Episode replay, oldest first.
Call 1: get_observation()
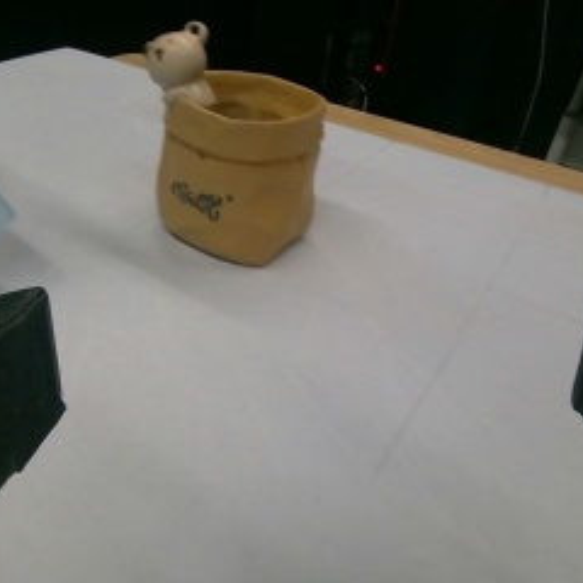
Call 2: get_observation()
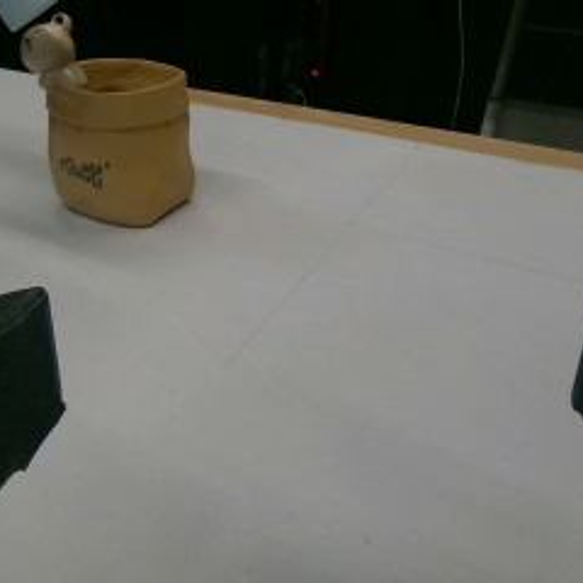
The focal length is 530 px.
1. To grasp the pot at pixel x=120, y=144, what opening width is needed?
roughly 7.8 centimetres
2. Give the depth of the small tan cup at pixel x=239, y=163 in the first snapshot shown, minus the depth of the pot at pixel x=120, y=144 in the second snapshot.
-3.6 centimetres
